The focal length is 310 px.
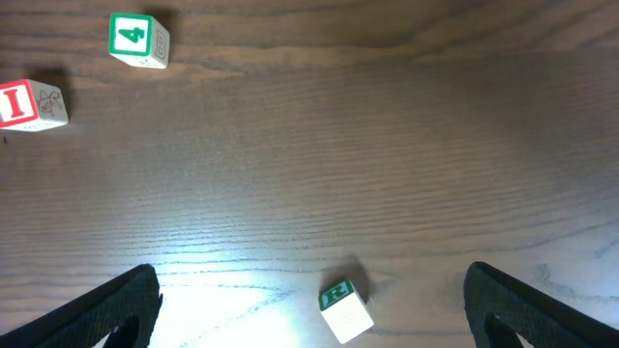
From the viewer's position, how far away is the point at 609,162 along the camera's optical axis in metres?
0.266

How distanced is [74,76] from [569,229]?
431 mm

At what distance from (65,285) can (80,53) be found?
0.190 metres

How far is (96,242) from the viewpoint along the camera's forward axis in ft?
0.840

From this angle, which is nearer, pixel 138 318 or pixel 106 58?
pixel 138 318

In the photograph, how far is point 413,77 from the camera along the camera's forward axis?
0.845ft

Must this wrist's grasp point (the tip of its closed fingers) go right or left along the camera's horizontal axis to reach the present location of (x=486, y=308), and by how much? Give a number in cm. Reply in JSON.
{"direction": "right", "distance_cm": 4.6}

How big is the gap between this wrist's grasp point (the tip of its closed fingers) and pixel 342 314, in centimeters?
15.9

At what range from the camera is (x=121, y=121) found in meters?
0.252

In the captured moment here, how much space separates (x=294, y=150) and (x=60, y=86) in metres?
0.194

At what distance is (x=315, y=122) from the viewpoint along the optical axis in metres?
0.257

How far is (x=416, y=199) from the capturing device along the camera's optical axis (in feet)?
0.862

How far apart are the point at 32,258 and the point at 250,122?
21.1 cm

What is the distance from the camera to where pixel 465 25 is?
0.257 m

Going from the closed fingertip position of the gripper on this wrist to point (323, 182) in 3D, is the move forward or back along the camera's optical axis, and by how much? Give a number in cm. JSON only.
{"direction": "forward", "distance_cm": 16.5}

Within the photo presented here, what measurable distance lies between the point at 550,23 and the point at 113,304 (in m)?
0.347

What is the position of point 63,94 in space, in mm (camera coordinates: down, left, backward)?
(-63, 195, -249)

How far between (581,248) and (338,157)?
0.226m

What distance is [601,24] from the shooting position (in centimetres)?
26.0

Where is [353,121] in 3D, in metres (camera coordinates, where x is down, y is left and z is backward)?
(-0.042, -0.038, -0.258)

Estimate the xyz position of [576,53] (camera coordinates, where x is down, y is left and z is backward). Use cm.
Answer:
(-10.0, -22.6, -26.1)

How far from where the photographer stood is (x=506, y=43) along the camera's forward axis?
0.258m

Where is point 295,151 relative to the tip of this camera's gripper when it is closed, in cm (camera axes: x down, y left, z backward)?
(-5.2, 0.9, -16.3)

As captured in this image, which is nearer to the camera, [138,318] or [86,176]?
[138,318]
